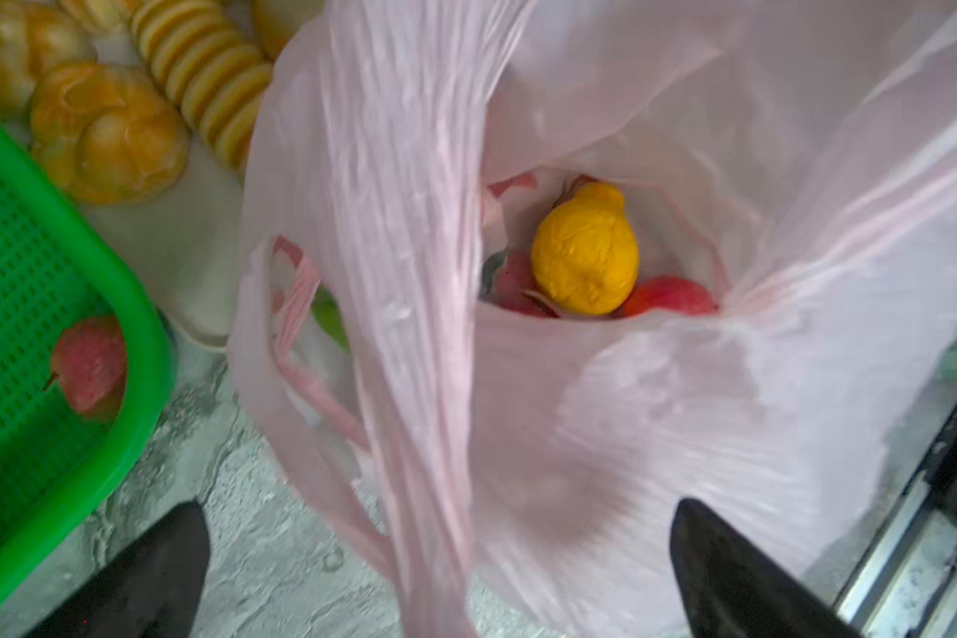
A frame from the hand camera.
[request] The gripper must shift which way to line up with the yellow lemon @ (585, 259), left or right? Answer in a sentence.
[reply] For alignment with the yellow lemon @ (585, 259), the direction of travel is right.
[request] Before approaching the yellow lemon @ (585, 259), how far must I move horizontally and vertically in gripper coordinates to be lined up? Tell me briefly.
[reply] Shift 0.089 m to the right and 0.042 m down.
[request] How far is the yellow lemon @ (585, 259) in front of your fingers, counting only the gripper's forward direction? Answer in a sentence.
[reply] The approach depth from the fingertips to the yellow lemon @ (585, 259) is about 0.193 m.
